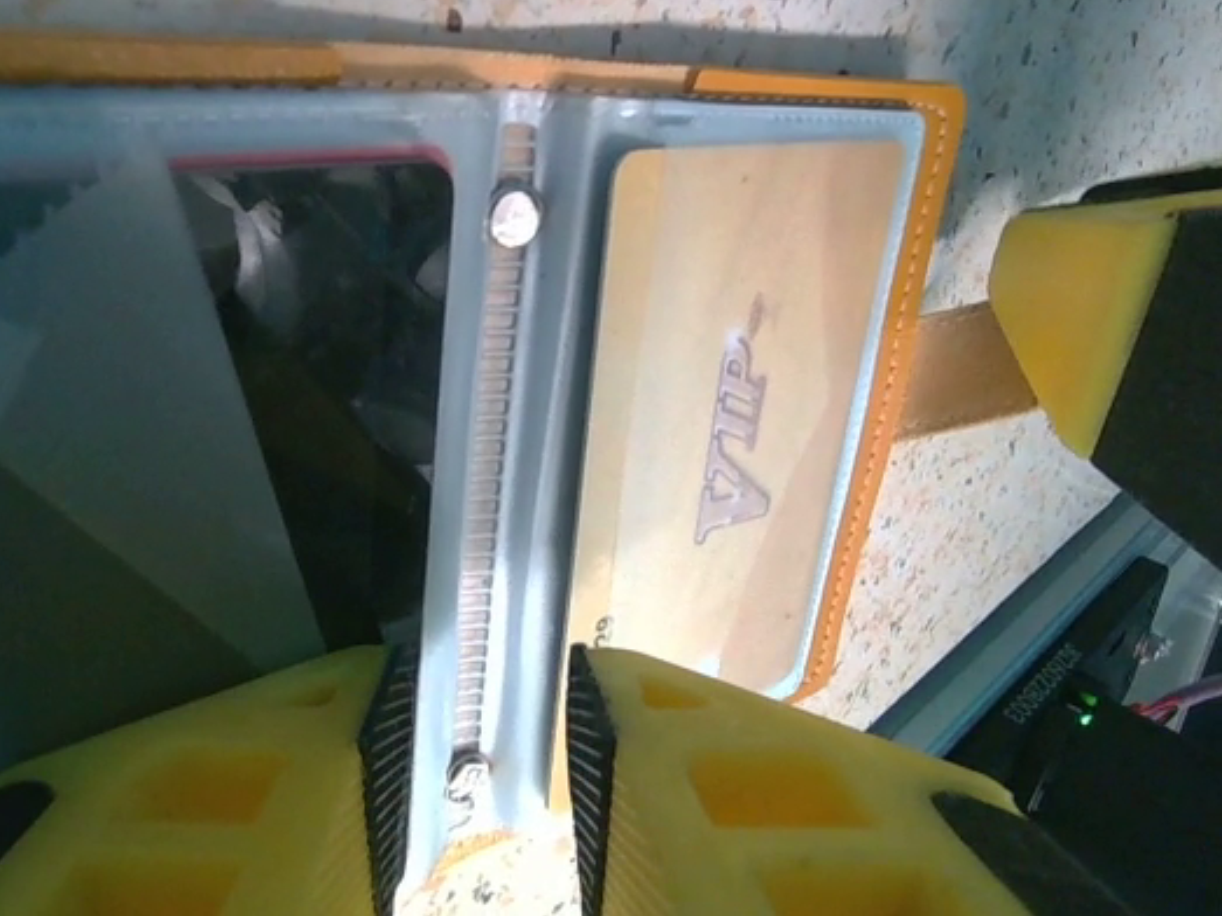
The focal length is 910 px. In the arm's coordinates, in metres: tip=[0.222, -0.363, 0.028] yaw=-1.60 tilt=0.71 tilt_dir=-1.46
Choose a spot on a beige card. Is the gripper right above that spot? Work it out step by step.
Beige card: pixel (723, 267)
Going straight down, the gripper lands at: (427, 641)
Offset right in the image: about 0.041 m
Offset up in the image: about 0.036 m
Image right, in the arm's axes = (cos(yaw), sin(yaw)) = (cos(-1.60), sin(-1.60)) = (-0.029, -1.000)
Image up, in the arm's axes = (-sin(yaw), cos(yaw)) = (1.000, -0.029)
Move = offset right * image right + offset up * image up = 0.041 * (-0.029, -1.000) + 0.036 * (1.000, -0.029) = (0.035, -0.042) m
Goal = tip + move = (0.222, -0.363) + (0.035, -0.042) = (0.257, -0.405) m
Length of the move = sqrt(0.035^2 + (-0.042)^2) = 0.055 m
Lined up (within 0.02 m)? 0.055 >= 0.02, so no
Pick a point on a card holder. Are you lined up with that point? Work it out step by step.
Card holder: pixel (919, 244)
Going straight down, the gripper lands at: (427, 641)
Offset right in the image: about 0.085 m
Offset up in the image: about 0.032 m
Image right, in the arm's axes = (cos(yaw), sin(yaw)) = (cos(-1.60), sin(-1.60)) = (-0.029, -1.000)
Image up, in the arm's axes = (-sin(yaw), cos(yaw)) = (1.000, -0.029)
Move = offset right * image right + offset up * image up = 0.085 * (-0.029, -1.000) + 0.032 * (1.000, -0.029) = (0.030, -0.086) m
Goal = tip + move = (0.222, -0.363) + (0.030, -0.086) = (0.252, -0.449) m
Length of the move = sqrt(0.030^2 + (-0.086)^2) = 0.091 m
Lined up (within 0.02 m)? 0.091 >= 0.02, so no
